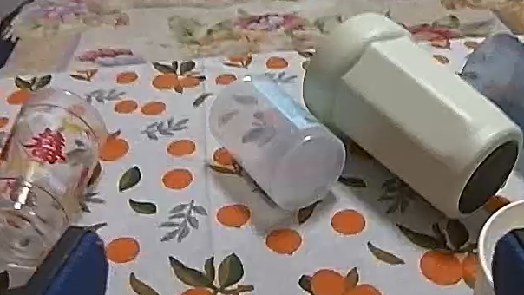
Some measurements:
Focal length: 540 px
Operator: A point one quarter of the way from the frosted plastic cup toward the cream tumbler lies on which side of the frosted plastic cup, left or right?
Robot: Right
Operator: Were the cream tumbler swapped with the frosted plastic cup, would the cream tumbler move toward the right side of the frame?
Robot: No
